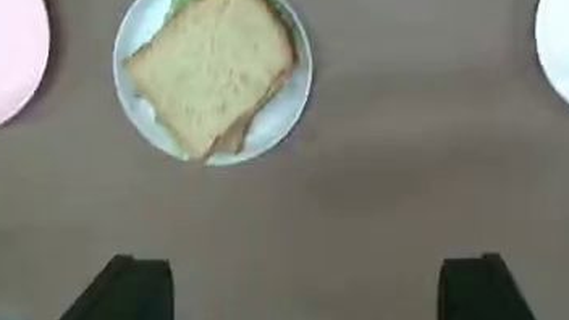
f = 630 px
narrower than 6cm, the tan bread slice seen at x=217, y=63? Answer in JSON.
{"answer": false}

I want to know how far the tan bread slice seen at x=217, y=63 is from the camera. In cm, please. Answer in JSON.
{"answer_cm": 53.0}

In the actual world, the small white plate seen at x=273, y=122 is how far from the tan bread slice seen at x=217, y=63, in cm? Answer in JSON.
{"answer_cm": 9.6}

